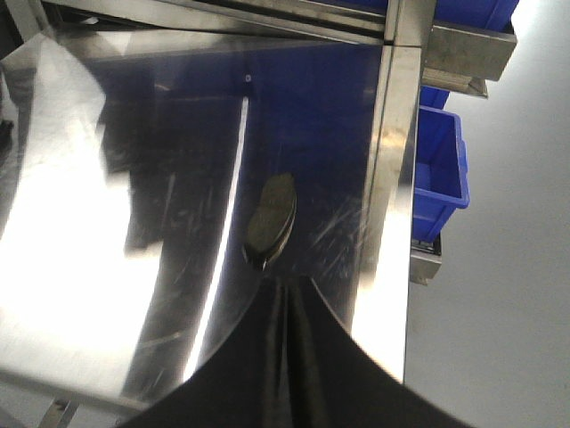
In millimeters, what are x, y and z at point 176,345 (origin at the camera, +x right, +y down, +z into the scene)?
(-81, 109, 330)

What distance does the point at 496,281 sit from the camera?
1.241 meters

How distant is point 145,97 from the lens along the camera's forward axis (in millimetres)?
577

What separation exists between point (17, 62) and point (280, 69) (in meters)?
0.394

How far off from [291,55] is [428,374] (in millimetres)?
842

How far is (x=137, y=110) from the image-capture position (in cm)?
55.7

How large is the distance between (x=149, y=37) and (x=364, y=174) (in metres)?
0.448

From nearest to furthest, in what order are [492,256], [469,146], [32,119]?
1. [32,119]
2. [492,256]
3. [469,146]

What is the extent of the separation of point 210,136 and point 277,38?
255mm

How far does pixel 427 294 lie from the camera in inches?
48.20

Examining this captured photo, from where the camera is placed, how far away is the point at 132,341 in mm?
333

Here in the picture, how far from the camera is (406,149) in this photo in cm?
48.4

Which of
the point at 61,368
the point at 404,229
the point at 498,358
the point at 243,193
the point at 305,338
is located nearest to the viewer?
the point at 305,338

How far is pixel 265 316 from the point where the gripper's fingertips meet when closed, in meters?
0.028

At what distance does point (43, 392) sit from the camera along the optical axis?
31.5 centimetres

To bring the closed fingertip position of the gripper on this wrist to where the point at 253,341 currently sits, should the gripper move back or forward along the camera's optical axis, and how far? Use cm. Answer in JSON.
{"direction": "back", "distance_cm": 3.7}

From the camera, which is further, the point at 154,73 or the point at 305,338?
the point at 154,73

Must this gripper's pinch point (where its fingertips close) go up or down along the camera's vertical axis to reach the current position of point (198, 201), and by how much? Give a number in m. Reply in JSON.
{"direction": "up", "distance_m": 0.028}

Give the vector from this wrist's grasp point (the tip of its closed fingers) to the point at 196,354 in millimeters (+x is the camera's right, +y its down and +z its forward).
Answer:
(-65, 84, 205)

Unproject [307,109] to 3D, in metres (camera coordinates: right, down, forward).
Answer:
(0.029, -0.112, 0.548)

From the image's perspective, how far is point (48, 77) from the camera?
623 mm

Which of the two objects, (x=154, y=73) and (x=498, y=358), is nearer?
(x=154, y=73)

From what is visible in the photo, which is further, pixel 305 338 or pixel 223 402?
pixel 305 338

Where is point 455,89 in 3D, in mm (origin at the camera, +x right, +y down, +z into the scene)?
(294, -189, 761)

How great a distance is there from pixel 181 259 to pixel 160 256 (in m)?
0.019

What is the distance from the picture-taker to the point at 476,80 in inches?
29.52

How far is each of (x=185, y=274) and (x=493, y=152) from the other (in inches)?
59.41
